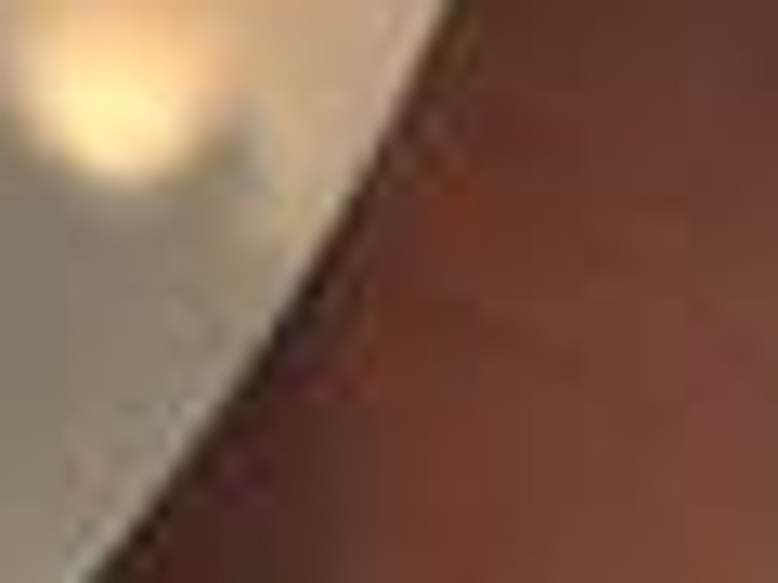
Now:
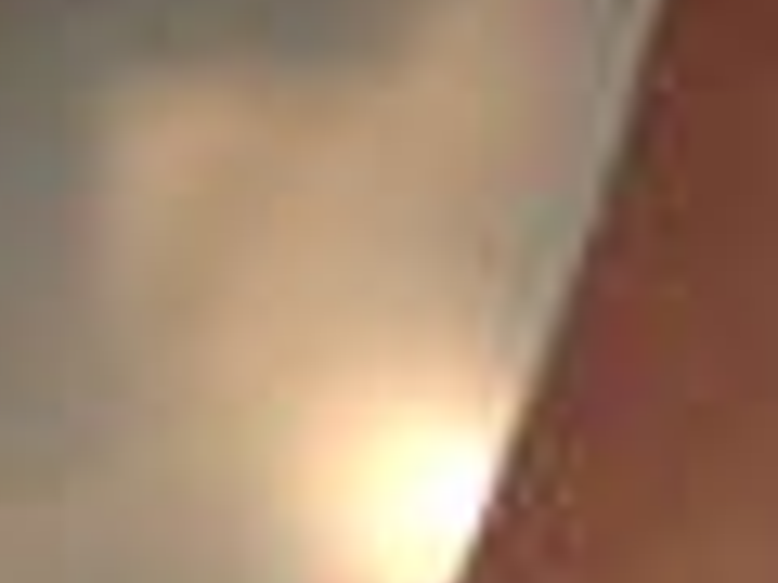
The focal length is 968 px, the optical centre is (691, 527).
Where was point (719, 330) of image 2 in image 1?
[645, 558]
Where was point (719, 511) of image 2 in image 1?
out of view
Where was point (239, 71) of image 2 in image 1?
out of view
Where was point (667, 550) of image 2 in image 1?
out of view
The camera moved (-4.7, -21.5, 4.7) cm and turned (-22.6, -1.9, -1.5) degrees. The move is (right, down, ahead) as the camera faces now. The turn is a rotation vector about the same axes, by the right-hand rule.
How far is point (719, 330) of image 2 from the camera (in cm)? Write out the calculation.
Match in image 1: (645, 558)
Lens distortion: small
Without the rotation = (645, 558) rotated by (22.6, 1.9, 1.5) degrees = (680, 159)
Shift in y = 159 − 330 = -171 px
Pixels from centre = 159 − 527 = -368 px
Depth = (focal length × move down − pixels from centre × move ahead) / shift = (968 × (-21.5) − (-368) × 4.7) / (-171) = (-20812 − (-1729.6)) / (-171) = -19082.4 / (-171) = 111.6 cm
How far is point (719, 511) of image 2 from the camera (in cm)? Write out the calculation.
Match in image 1: out of view, so can't triangulate
Depth ≈ 129.1 cm
